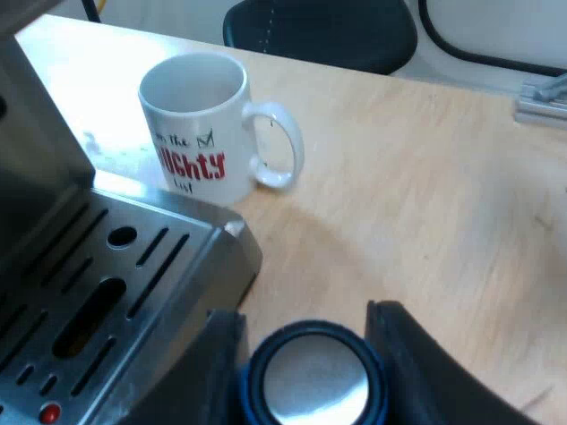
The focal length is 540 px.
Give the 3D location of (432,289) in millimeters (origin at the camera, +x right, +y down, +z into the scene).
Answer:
(104, 54, 377)

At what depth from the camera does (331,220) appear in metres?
0.427

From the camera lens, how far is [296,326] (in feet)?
0.326

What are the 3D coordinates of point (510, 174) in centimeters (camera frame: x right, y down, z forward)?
(18.7, -3.2, 44.9)

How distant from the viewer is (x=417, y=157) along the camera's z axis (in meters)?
0.470

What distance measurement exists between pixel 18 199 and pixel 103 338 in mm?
111

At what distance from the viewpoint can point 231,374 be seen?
10.2 centimetres

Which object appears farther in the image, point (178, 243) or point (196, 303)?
point (178, 243)

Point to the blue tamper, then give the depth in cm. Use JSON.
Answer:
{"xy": [315, 385], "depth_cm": 9.3}

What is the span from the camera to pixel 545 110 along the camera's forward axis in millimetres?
482

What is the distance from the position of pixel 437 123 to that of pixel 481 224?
0.124 m

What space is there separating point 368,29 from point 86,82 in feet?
1.768

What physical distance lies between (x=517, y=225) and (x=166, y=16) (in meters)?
1.182

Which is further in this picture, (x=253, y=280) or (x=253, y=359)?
(x=253, y=280)

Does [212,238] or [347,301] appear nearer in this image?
[212,238]

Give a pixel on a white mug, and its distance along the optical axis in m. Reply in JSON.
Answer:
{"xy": [199, 123], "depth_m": 0.380}

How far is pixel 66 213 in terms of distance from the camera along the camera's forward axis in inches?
14.58

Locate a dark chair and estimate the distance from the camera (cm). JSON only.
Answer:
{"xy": [320, 29], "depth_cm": 94.6}

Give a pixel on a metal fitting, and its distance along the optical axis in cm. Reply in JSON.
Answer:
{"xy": [544, 101], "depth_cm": 48.7}

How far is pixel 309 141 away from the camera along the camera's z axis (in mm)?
494

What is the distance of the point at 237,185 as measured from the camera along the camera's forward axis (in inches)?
17.07
